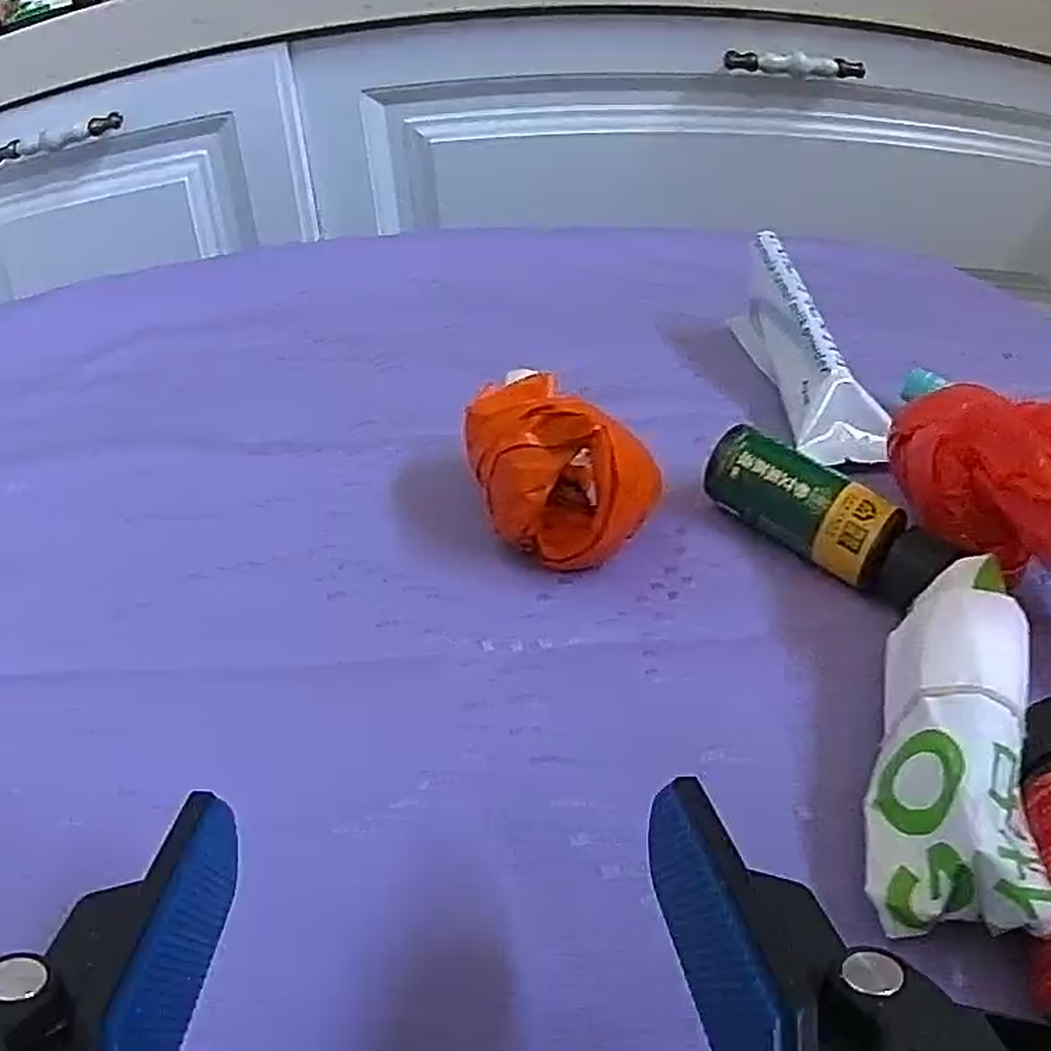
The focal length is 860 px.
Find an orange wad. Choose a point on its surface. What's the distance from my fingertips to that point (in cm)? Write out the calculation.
Where the fingertips would meet: at (440, 818), depth ≈ 13.1 cm
Orange wad: at (563, 487), depth ≈ 20.4 cm
Forward = object depth - fingertip depth = 20.4 - 13.1 = 7.3 cm
Right of the fingertips ≈ 3.0 cm
Down from the fingertips ≈ -6.0 cm
Distance = sqrt(forward^2 + right^2 + down^2) = sqrt(7.3^2 + 3.0^2 + (-6.0)^2) = 9.9 cm
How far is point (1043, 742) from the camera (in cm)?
13.8
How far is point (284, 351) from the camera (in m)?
0.324
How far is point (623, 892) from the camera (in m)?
0.146
